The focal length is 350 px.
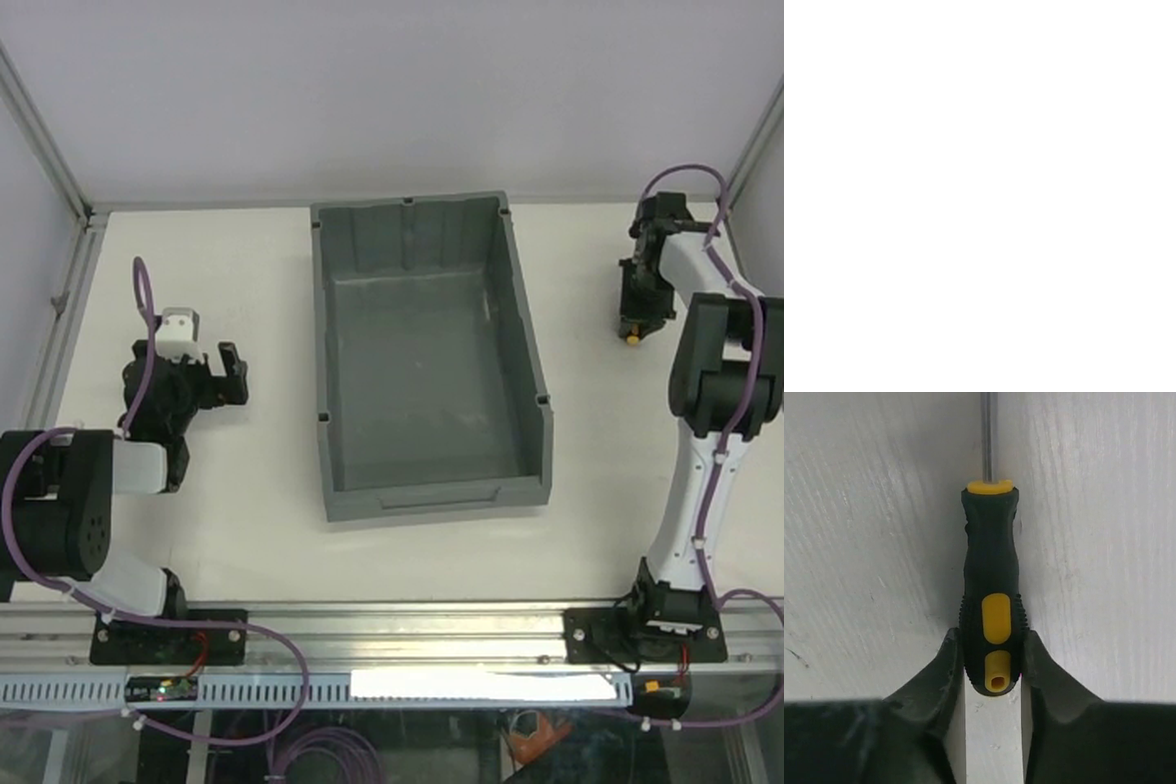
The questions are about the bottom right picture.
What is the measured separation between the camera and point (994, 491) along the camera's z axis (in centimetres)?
11.1

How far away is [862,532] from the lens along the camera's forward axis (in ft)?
0.414

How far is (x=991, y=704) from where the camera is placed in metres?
0.172

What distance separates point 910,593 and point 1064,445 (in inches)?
3.04

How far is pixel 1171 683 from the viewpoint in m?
0.168

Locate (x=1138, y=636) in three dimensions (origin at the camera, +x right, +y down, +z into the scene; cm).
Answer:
(7.1, 2.2, 15.3)

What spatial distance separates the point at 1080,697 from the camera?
77 millimetres

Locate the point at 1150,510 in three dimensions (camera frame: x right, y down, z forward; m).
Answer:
(0.061, -0.028, 0.123)

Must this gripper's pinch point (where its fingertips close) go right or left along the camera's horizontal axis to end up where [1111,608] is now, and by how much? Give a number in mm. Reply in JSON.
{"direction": "right", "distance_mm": 48}

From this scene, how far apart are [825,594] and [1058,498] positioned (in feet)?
0.310

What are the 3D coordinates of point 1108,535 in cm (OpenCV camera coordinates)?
(4.8, -1.9, 12.8)

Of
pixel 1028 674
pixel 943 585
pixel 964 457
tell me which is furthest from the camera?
pixel 943 585

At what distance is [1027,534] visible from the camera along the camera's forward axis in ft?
0.418

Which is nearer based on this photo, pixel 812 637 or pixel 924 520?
pixel 924 520

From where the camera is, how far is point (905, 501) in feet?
0.396

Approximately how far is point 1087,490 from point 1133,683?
10.1 centimetres

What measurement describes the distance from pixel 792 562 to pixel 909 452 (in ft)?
0.196

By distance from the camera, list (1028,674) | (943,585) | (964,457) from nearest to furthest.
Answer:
(1028,674), (964,457), (943,585)

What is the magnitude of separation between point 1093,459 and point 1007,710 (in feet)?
0.402

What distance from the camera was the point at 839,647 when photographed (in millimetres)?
152

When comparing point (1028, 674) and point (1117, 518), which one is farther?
point (1117, 518)

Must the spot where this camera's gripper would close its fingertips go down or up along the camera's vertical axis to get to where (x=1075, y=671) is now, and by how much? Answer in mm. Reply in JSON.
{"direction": "down", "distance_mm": 20}

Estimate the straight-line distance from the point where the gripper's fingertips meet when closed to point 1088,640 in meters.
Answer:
0.041

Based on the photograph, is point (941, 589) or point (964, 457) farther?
point (941, 589)

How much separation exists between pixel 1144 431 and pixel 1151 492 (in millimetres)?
21

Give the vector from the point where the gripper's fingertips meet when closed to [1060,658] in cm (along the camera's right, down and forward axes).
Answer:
(2.9, 1.3, 0.9)

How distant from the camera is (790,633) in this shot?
0.148 metres
